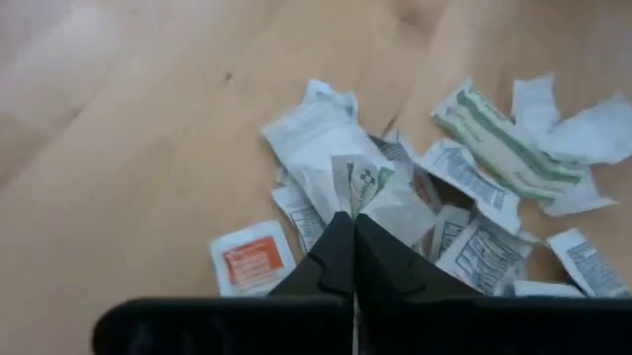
Query: From the camera's point of view, is the spot at pixel x=56, y=270 or the spot at pixel x=330, y=64 farther away?
Options: the spot at pixel x=56, y=270 | the spot at pixel x=330, y=64
Result: the spot at pixel x=330, y=64
Query: Give me the range from the camera to the spot at pixel x=91, y=214.
Options: 27.3 centimeters | 55.4 centimeters | 13.4 centimeters | 112.3 centimeters
Result: 13.4 centimeters
Query: What's the distance from my viewpoint to the spot at pixel x=429, y=105?
Options: 17.8 centimeters | 32.0 centimeters
Result: 17.8 centimeters
Query: Check which of the spot at pixel x=161, y=201 and the spot at pixel x=583, y=67 is farther from the camera.
Options: the spot at pixel x=583, y=67 | the spot at pixel x=161, y=201
Result: the spot at pixel x=583, y=67
Query: So how far away from us is the spot at pixel x=317, y=154 in this picture?
Options: 26.6 centimeters | 14.5 centimeters
Result: 14.5 centimeters
